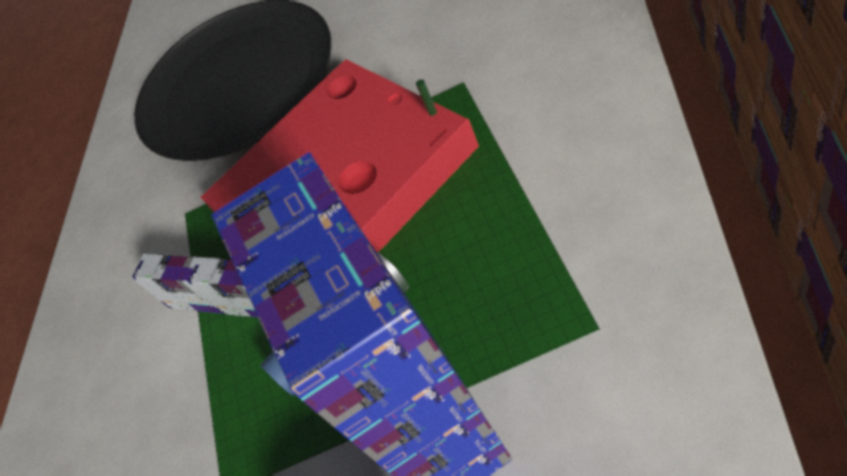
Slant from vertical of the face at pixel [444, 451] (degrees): 0 deg
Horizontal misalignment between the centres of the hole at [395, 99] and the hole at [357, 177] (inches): 3.1 in
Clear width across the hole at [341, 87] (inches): 1.0 in
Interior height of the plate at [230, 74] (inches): 0.5 in
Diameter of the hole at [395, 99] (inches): 0.5 in
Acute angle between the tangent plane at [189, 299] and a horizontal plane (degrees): 90 deg
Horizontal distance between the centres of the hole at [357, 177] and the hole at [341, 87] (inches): 4.1 in
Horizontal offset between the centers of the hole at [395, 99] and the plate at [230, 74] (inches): 8.2 in
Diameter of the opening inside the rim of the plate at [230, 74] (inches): 8.2 in
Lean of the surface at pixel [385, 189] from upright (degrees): 90 deg
